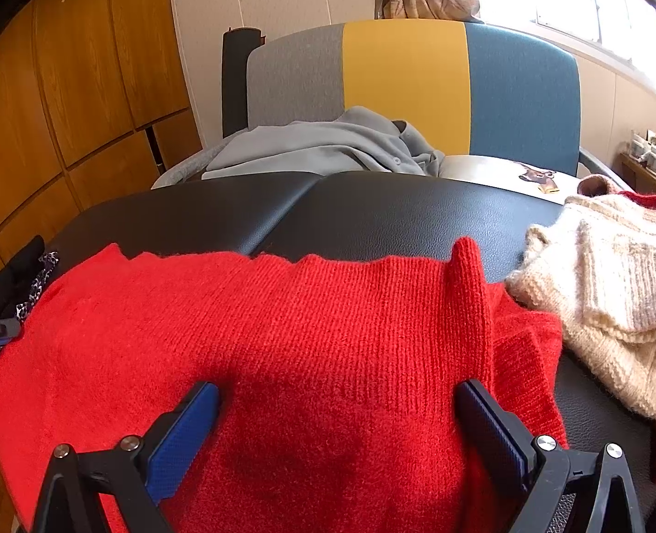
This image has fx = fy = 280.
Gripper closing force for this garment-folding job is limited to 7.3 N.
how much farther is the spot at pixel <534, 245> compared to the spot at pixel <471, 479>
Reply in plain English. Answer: 11.7 centimetres.
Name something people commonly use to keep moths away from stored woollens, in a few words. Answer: Cedar blocks or lavender sachets
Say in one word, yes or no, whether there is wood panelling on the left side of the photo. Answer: Yes
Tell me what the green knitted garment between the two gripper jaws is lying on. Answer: The knitted garment between the jaws is red, not green, and it is lying on a black padded surface.
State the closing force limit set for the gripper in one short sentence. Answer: The gripper's closing force is limited to 7.3 N.
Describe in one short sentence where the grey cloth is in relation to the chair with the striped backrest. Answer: The grey cloth is draped in front of the chair's striped backrest.
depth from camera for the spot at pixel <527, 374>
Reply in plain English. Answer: 9.6 centimetres, roughly.
